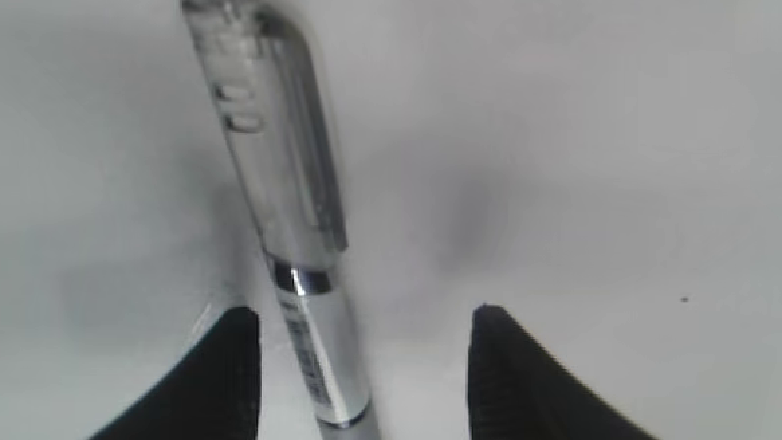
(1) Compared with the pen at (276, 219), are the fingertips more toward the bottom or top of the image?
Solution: bottom
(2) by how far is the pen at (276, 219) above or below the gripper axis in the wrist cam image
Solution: up: 1 in
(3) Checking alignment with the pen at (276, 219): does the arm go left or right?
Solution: left
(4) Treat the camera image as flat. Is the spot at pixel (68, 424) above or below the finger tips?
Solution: below
